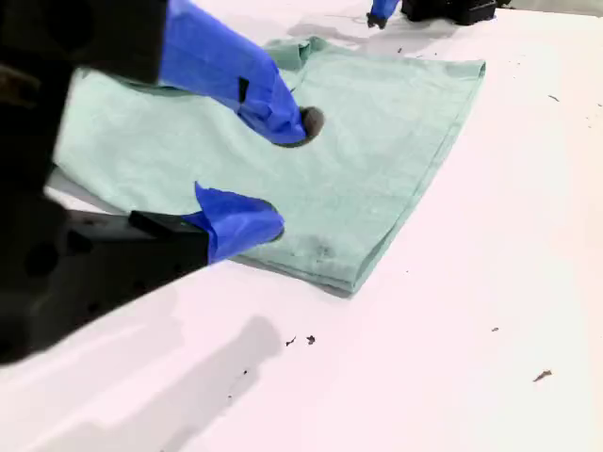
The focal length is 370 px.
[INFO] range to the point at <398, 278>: 22.3 centimeters
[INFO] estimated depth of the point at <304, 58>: 40.3 centimeters
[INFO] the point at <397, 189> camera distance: 26.8 centimeters
